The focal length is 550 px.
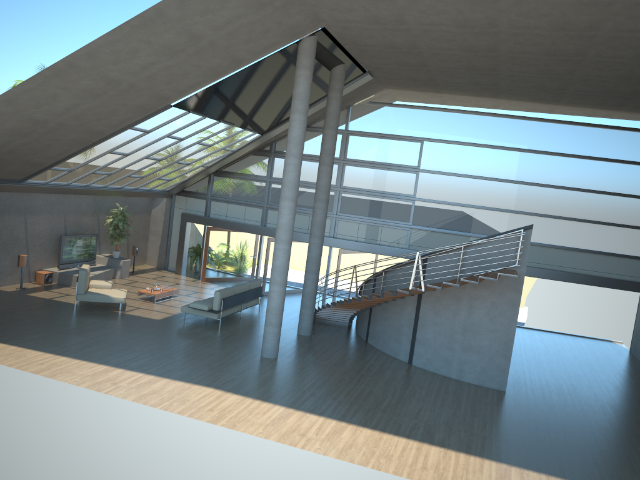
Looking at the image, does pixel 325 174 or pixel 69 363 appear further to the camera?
pixel 325 174

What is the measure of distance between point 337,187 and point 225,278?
5.56 m

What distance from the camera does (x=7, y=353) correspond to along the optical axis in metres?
10.4

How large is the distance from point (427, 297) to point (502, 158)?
638 cm

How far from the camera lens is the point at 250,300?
15861mm

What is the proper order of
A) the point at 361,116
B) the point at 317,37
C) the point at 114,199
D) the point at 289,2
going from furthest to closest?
the point at 114,199
the point at 361,116
the point at 317,37
the point at 289,2

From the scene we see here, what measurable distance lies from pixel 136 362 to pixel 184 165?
8.37m

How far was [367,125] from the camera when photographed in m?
17.6

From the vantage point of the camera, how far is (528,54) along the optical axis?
11.5m

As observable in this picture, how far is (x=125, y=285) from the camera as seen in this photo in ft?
57.2

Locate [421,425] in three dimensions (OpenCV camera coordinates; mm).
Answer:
(1754, 3200, 9570)

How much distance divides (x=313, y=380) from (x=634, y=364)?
33.8 ft

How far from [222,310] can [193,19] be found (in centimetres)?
728

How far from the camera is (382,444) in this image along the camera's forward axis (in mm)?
8653

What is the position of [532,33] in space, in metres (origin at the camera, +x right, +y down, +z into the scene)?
(3.89, -3.79, 10.17)

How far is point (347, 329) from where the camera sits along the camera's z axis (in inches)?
614

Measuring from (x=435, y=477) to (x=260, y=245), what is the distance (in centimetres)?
1222

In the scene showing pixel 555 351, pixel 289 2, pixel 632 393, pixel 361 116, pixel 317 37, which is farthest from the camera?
pixel 361 116

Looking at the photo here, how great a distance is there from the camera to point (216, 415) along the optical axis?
8893mm

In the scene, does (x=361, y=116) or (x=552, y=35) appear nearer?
(x=552, y=35)

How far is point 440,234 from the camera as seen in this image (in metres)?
17.3

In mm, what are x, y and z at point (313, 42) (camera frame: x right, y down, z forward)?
(-137, -4108, 11548)
